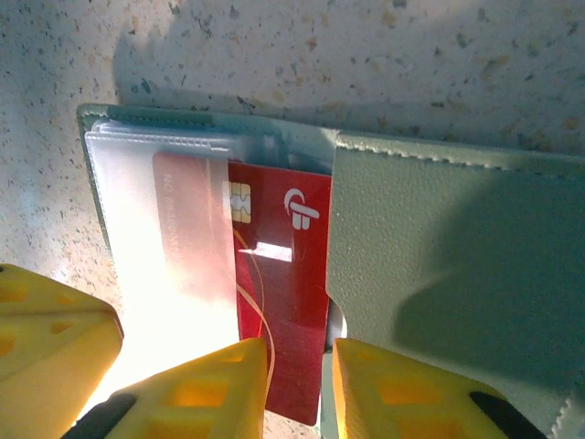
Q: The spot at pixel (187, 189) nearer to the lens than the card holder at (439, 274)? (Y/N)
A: N.
